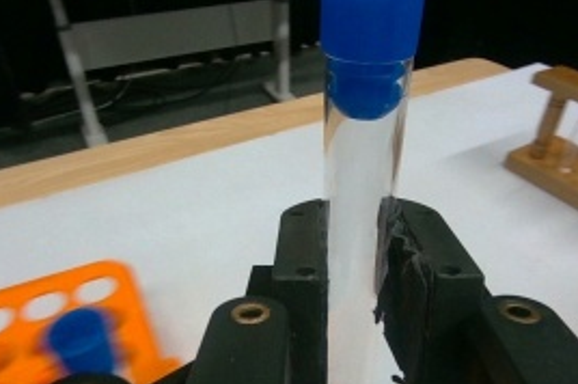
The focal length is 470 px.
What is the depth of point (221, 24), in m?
1.722
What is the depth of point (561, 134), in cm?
46.2
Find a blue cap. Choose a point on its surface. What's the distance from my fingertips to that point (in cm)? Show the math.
Where the fingertips would meet: pixel (352, 256), depth ~ 11.4 cm
Blue cap: pixel (372, 1), depth ~ 5.7 cm
Forward = object depth - fingertip depth = 5.7 - 11.4 = -5.7 cm
Right of the fingertips ~ -0.2 cm
Down from the fingertips ~ -3.5 cm
Distance = sqrt(forward**2 + right**2 + down**2) = sqrt((-5.7)**2 + (-0.2)**2 + (-3.5)**2) = 6.7 cm
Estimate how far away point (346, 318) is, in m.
0.088
